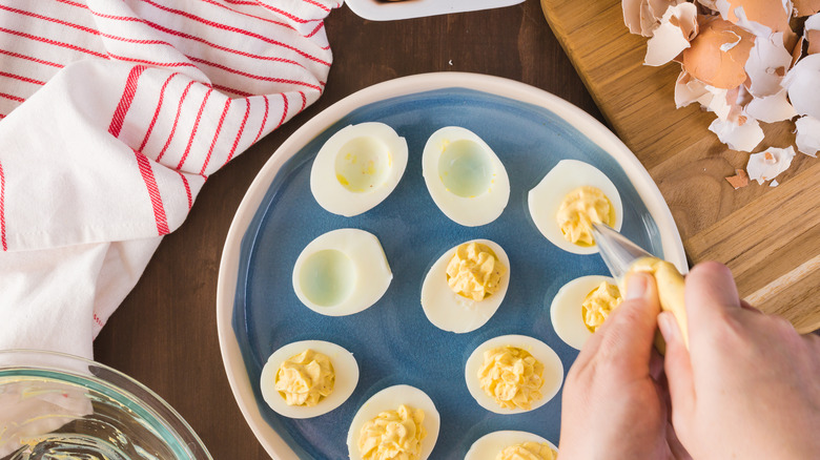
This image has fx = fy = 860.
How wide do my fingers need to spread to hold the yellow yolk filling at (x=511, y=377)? 1.6 inches
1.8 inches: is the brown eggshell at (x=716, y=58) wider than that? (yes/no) No
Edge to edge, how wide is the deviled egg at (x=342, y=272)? 1.9 inches
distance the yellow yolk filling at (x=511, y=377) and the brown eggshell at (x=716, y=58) 8.0 inches
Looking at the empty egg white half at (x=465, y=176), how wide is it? 1.7 inches
